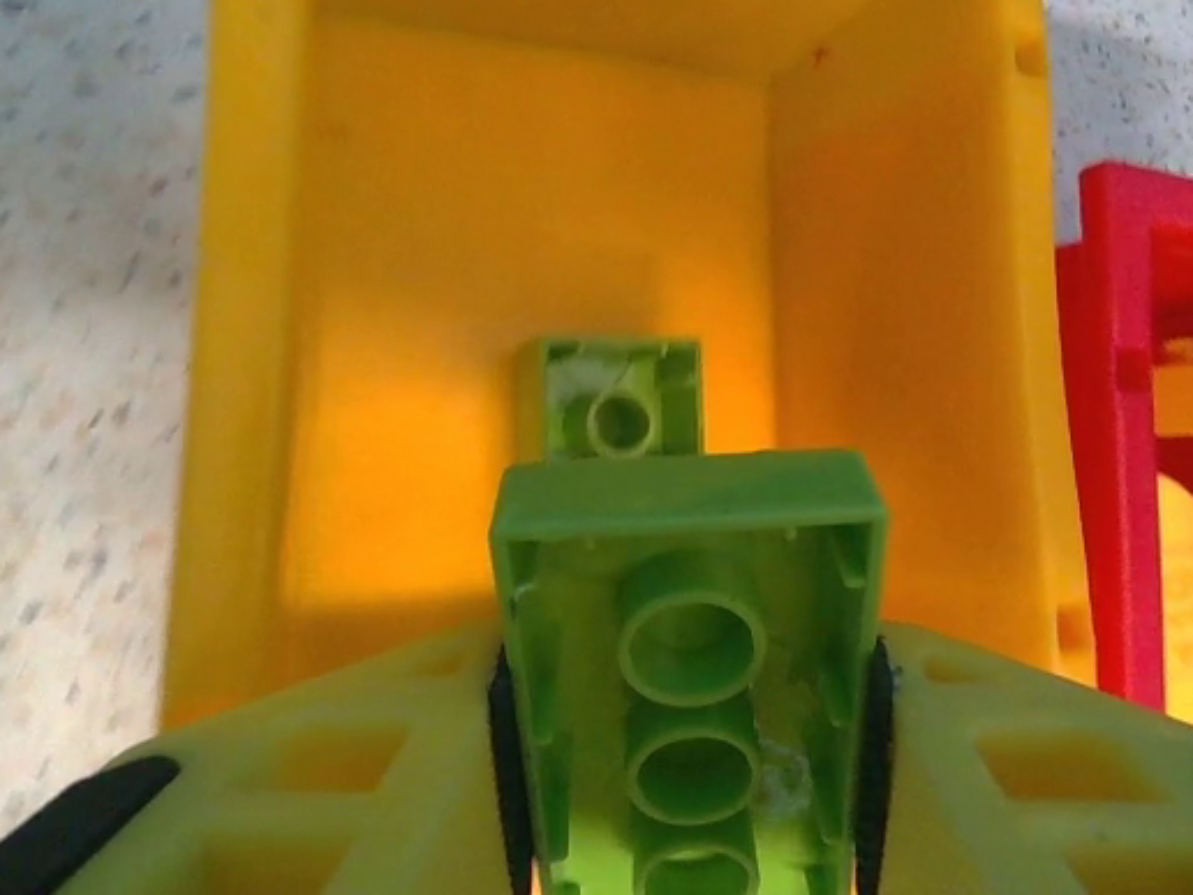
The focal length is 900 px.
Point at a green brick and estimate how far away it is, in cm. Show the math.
Location: (690, 595)
Edges: (514, 672), (863, 672)
Size in pixels = 863 − 514 = 349 px
Real size ≈ 2.9 cm
Depth = focal length × real size ÷ size in pixels = 900 × 2.9 ÷ 349 = 7.5 cm
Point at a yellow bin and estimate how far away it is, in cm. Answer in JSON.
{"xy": [639, 61], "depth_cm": 18.9}
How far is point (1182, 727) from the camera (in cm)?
6.7
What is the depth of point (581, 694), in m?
0.08
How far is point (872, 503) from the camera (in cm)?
7.1
